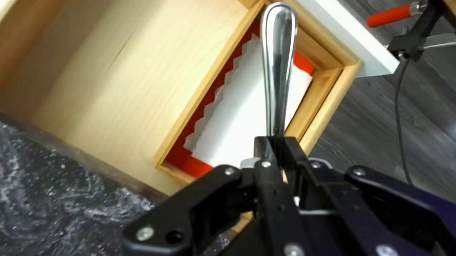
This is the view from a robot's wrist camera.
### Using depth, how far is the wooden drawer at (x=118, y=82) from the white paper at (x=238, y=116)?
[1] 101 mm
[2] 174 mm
[2] 174 mm

